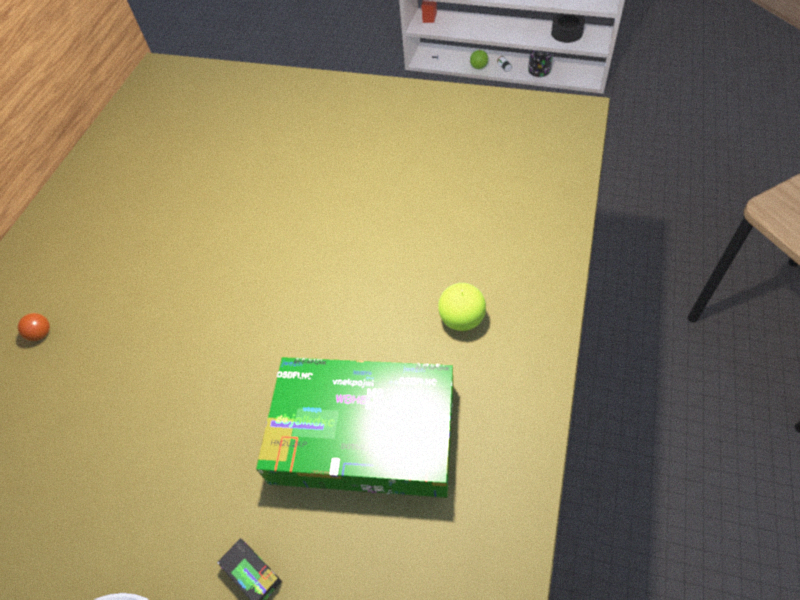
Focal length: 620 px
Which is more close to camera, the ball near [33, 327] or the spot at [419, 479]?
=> spot at [419, 479]
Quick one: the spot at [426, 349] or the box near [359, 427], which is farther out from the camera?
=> spot at [426, 349]
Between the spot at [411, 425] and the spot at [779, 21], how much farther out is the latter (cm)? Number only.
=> 170.3
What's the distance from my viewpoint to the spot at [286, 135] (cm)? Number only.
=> 118.5
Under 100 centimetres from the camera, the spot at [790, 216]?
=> No
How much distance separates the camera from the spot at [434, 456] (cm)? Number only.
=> 74.6
